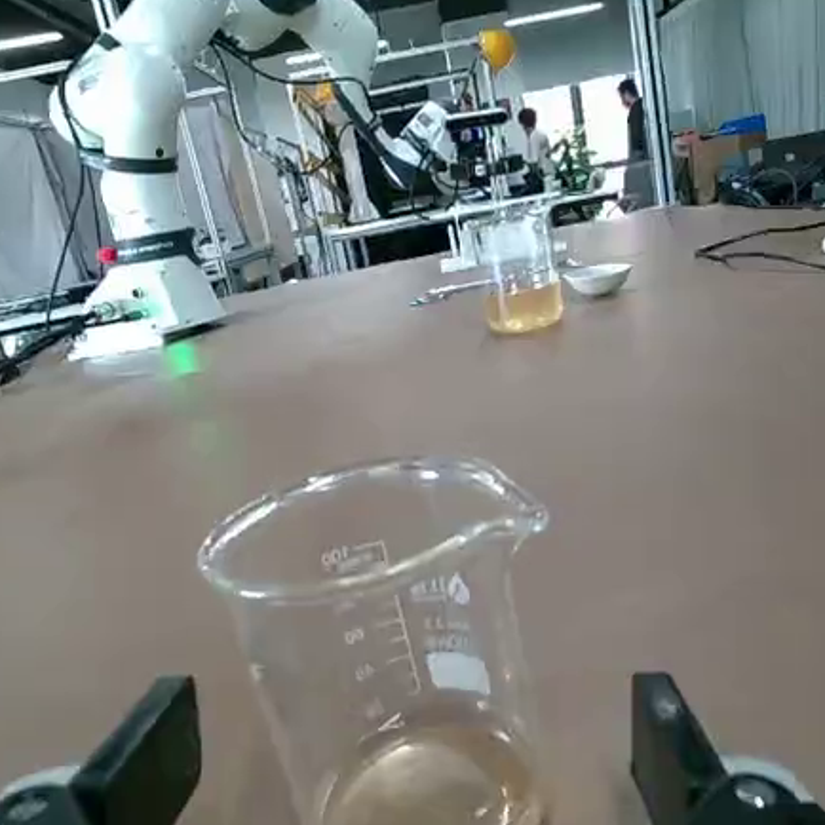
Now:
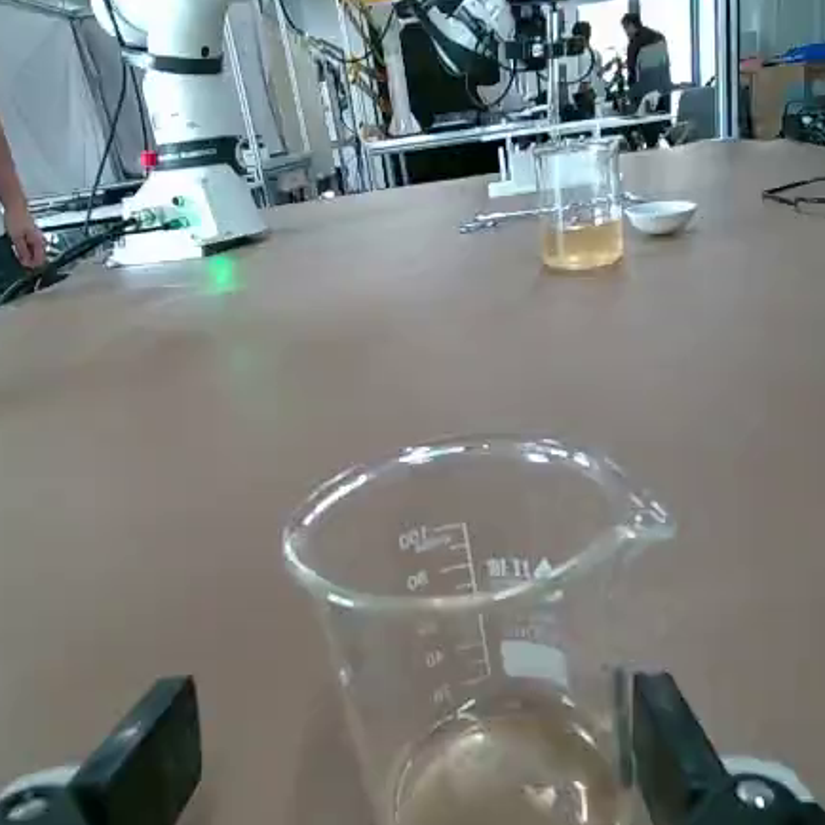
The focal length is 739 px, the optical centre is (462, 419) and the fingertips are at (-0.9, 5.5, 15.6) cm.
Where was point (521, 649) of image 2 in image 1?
[447, 660]
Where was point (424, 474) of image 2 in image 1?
[333, 500]
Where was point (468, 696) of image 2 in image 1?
[398, 709]
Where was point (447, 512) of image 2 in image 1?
[362, 533]
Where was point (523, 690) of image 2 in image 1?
[450, 701]
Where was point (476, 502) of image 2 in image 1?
[387, 522]
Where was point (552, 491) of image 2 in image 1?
[449, 504]
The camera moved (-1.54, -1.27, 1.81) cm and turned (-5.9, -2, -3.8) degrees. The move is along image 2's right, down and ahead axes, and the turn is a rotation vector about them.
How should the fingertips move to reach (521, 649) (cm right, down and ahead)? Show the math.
Same point in image 1: (447, 660)
Lens distortion: small
Corrected for the turn = (447, 660) rotated by (5.9, 2, 3.8) degrees = (460, 578)
Parallax in y = 578 - 649 = -71 px
Pixels from centre = 578 - 419 = 159 px
Depth = (focal length * move down - pixels from centre * move ahead) / parallax = (739 * (-1.27) - 159 * 1.81) / (-71) = (-938.53 - 287.79) / (-71) = -1226.32 / (-71) = 17.3 cm
Right of the camera = (x - centre x) * depth / focal length = (521 - 462) * 17.3 / 739 = 1.4 cm
Down from the camera = (y - centre y) * depth / focal length = (649 - 419) * 17.3 / 739 = 5.4 cm
From the fingertips = (right, down, depth) - fingertips = (1.4, 5.4, 17.3) - (-0.9, 5.5, 15.6) = (2.3, -0.1, 1.7) cm
Would the fingertips close on that exact spot? no
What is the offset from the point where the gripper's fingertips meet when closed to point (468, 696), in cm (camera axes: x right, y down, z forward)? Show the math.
Same point in image 1: (398, 709)
Lens distortion: small
Corrected for the turn = (398, 709) rotated by (5.9, 2, 3.8) degrees = (410, 620)
Parallax in y = 620 - 696 = -76 px
Pixels from centre = 620 - 419 = 201 px
Depth = (focal length * move down - pixels from centre * move ahead) / parallax = (739 * (-1.27) - 201 * 1.81) / (-76) = (-938.53 - 363.81) / (-76) = -1302.34 / (-76) = 17.1 cm
Right of the camera = (x - centre x) * depth / focal length = (468 - 462) * 17.1 / 739 = 0.1 cm
Down from the camera = (y - centre y) * depth / focal length = (696 - 419) * 17.1 / 739 = 6.4 cm
From the fingertips = (right, down, depth) - fingertips = (0.1, 6.4, 17.1) - (-0.9, 5.5, 15.6) = (1.0, 0.9, 1.5) cm
Would the fingertips close on that exact spot? maybe
